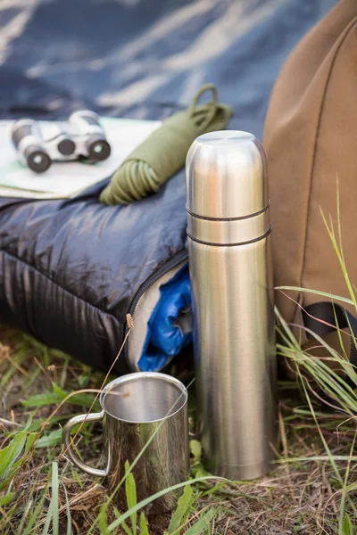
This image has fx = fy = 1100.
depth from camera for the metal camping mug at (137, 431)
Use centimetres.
93 centimetres.

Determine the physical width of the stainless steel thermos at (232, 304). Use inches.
3 inches.

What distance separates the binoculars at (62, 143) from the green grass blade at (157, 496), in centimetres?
50 centimetres.

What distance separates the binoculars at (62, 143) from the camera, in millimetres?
1232 millimetres.

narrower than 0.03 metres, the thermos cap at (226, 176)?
Nope.

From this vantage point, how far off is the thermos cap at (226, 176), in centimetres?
90 centimetres.

